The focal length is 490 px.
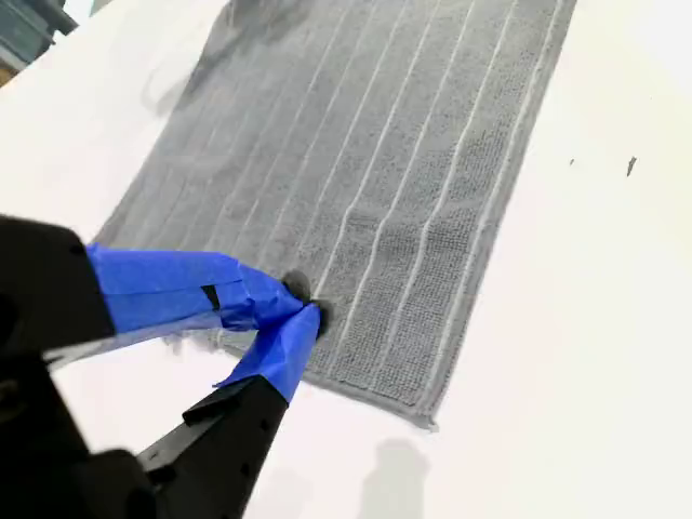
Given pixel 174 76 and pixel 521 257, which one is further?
pixel 174 76

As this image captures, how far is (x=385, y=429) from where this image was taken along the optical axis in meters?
0.21

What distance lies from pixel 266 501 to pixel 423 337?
10.1 centimetres

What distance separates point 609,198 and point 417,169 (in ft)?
0.29

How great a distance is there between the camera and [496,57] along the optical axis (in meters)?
0.26

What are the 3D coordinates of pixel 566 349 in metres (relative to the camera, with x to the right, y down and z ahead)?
(0.082, 0.035, 0.186)

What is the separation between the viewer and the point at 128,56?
43.9 centimetres

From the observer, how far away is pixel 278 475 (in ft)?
0.72

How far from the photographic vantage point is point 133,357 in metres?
0.28

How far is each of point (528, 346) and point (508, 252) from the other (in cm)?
4.2

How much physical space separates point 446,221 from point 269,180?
0.12 meters

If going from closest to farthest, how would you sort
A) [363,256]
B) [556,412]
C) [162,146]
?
[556,412]
[363,256]
[162,146]

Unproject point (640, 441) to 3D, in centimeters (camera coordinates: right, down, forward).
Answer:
(9.8, 6.2, 16.5)

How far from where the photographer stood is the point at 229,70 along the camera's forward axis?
36.4 centimetres

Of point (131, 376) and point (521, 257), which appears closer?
point (521, 257)

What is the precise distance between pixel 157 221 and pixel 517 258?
0.791 ft

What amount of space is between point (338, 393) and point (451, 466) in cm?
5.8

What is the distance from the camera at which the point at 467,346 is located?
20.4cm

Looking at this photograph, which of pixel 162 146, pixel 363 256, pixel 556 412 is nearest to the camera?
pixel 556 412

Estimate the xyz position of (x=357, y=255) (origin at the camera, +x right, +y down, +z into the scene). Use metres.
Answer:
(0.004, -0.001, 0.244)

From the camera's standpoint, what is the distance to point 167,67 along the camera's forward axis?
407 mm

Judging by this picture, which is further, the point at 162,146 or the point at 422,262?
the point at 162,146

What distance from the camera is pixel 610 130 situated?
8.34 inches
